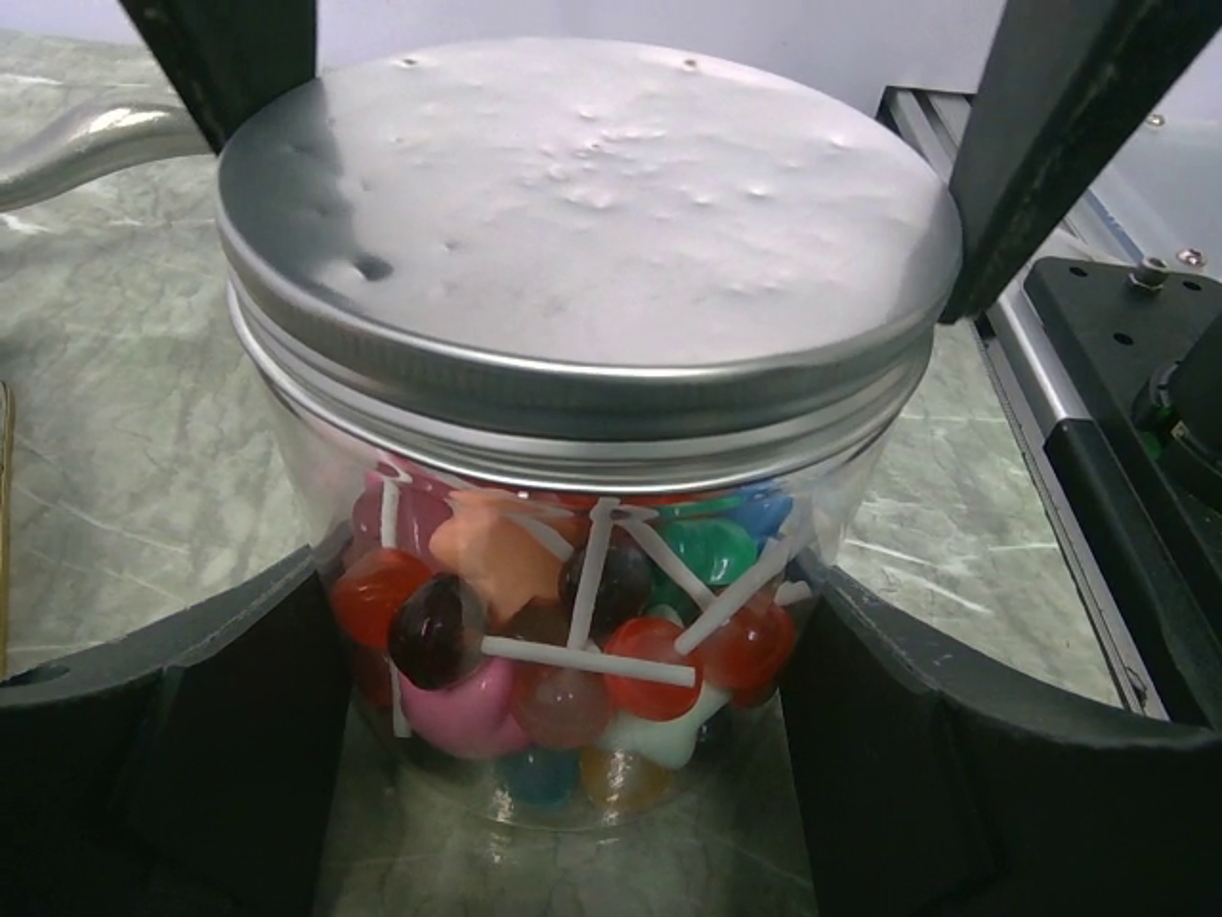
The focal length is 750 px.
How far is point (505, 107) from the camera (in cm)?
9.1
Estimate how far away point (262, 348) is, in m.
0.069
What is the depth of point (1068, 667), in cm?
15.8
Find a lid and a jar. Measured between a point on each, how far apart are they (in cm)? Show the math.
Lid: pixel (579, 253), depth ~ 6.8 cm
Jar: pixel (583, 306), depth ~ 6.2 cm
Difference in the image plane ~ 0.6 cm
Depth difference = 6.8 - 6.2 = 0.6 cm
Distance = sqrt(difference in the image plane**2 + depth difference**2) = sqrt(0.6**2 + 0.6**2) = 0.8 cm
